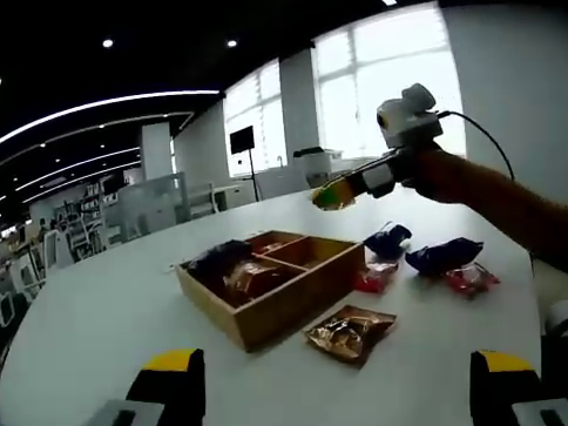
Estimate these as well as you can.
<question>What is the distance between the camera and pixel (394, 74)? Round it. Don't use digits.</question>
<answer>Two hundred eleven centimetres.</answer>
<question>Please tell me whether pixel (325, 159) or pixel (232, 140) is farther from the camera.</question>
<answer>Pixel (232, 140).</answer>
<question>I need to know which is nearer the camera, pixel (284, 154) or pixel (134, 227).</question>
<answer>Pixel (134, 227).</answer>
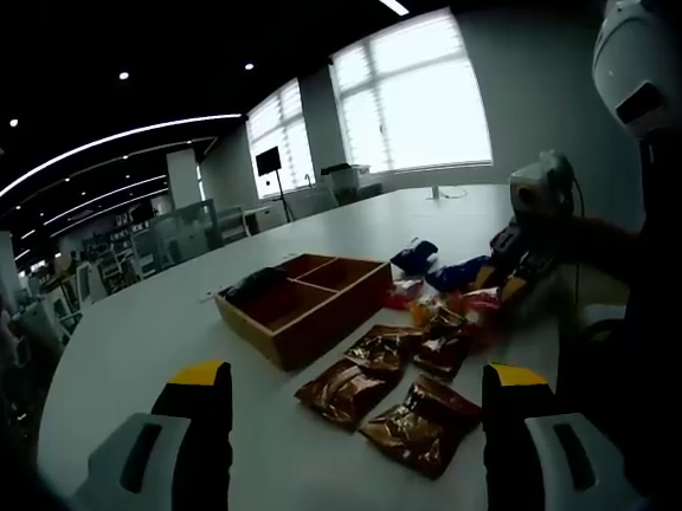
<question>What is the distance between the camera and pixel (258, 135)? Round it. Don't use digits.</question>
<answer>Three hundred ninety-six centimetres.</answer>
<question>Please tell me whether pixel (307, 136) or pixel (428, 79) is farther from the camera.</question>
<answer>Pixel (307, 136).</answer>
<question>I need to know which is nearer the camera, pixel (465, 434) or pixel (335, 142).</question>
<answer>Pixel (465, 434).</answer>
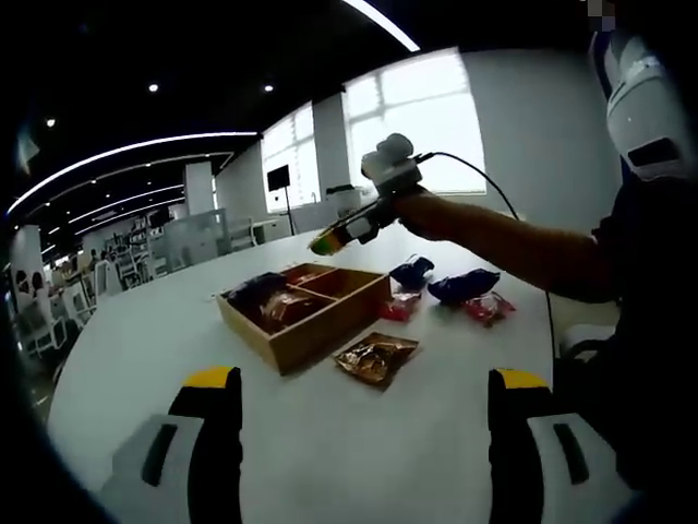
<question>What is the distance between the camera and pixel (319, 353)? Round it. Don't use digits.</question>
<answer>Twenty-four centimetres.</answer>
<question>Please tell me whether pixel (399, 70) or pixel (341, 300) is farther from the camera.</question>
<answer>Pixel (399, 70).</answer>
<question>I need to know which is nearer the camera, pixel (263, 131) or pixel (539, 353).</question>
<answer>Pixel (539, 353).</answer>
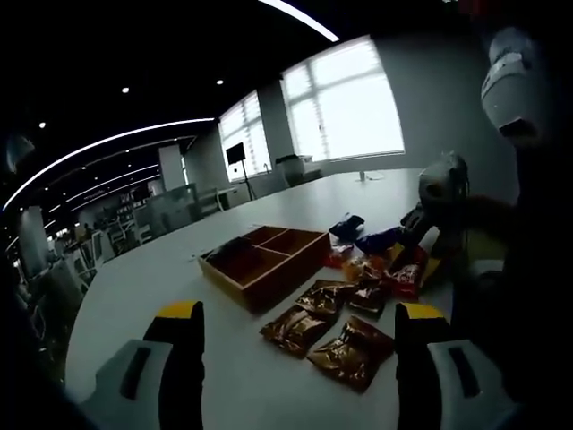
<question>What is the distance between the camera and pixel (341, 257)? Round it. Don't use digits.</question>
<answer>Thirty-two centimetres.</answer>
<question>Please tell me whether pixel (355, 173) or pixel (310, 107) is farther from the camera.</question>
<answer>Pixel (310, 107).</answer>
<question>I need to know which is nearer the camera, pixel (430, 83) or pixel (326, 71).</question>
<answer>Pixel (430, 83).</answer>
